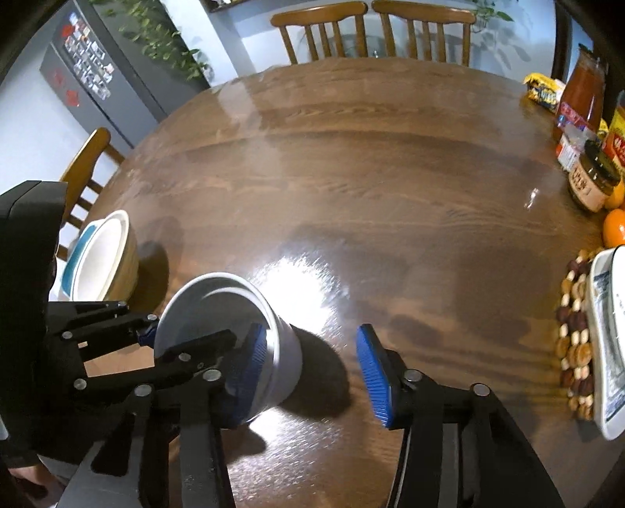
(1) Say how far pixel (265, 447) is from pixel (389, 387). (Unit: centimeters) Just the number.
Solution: 11.6
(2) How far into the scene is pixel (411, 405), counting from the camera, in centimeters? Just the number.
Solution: 6.5
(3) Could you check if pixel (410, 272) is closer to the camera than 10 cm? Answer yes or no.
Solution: No
